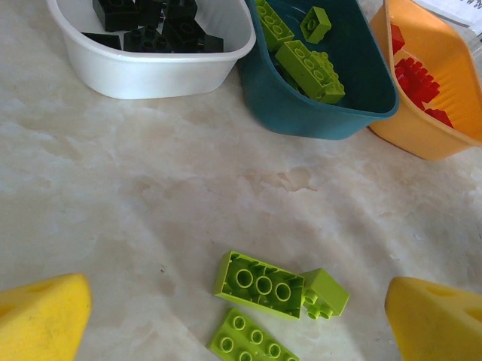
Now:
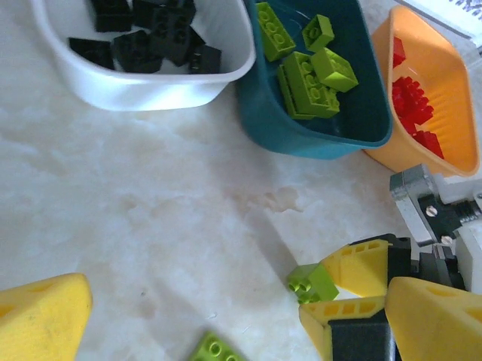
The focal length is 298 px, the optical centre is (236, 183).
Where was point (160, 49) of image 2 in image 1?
[167, 40]
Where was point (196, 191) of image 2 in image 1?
[208, 172]
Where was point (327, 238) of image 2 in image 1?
[345, 216]
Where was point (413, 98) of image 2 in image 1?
[417, 77]
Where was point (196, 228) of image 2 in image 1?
[211, 207]
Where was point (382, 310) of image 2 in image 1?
moved
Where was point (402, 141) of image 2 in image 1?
[411, 114]
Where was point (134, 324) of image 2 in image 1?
[155, 301]
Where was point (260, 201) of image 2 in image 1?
[273, 181]
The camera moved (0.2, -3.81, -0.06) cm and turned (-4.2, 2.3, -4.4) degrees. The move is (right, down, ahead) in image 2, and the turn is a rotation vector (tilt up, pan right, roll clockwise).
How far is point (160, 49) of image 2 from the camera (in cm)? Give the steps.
Match in image 1: (167, 40)
Lens distortion: small
Corrected for the turn = (167, 40) rotated by (4.2, -2.3, 4.4) degrees = (164, 5)
Shift in y = 5 − 49 = -44 px
Pixels from centre = 5 − 183 = -178 px
Depth = (focal length × move down − pixels from centre × move ahead) / shift = (298 × (-3.81) − (-178) × (-0.06)) / (-44) = (-1135.38 − 10.68) / (-44) = -1146.06 / (-44) = 26.0 cm
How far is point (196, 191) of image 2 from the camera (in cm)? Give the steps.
Match in image 1: (208, 172)
Lens distortion: small
Corrected for the turn = (208, 172) rotated by (4.2, -2.3, 4.4) degrees = (197, 147)
Shift in y = 147 − 191 = -44 px
Pixels from centre = 147 − 183 = -36 px
Depth = (focal length × move down − pixels from centre × move ahead) / shift = (298 × (-3.81) − (-36) × (-0.06)) / (-44) = (-1135.38 − 2.16) / (-44) = -1137.54 / (-44) = 25.9 cm
